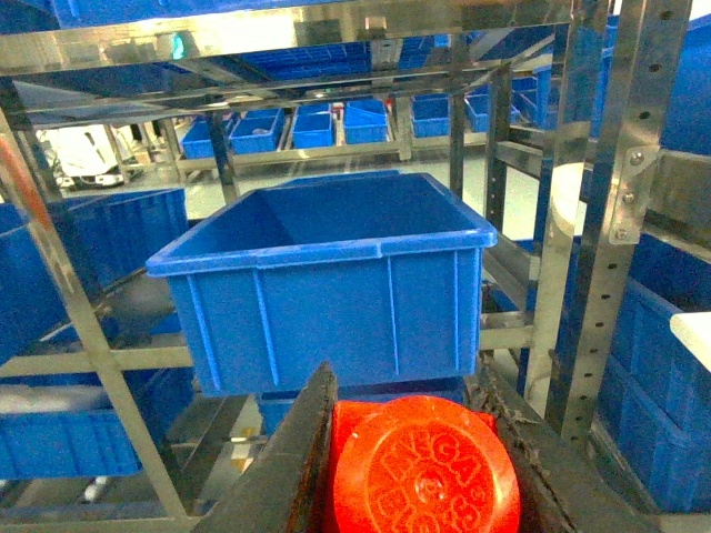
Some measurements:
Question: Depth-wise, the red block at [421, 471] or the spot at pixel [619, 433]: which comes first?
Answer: That would be the red block at [421, 471].

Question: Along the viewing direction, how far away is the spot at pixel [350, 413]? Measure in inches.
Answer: Around 3.6in.

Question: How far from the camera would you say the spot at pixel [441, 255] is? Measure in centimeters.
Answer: The spot at pixel [441, 255] sits about 44.2cm away.

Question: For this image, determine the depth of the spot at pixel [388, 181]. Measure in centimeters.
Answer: About 88.0cm from the camera.

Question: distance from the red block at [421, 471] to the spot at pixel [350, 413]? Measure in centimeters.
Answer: Approximately 2.5cm.

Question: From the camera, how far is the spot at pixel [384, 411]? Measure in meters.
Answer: 0.078m.

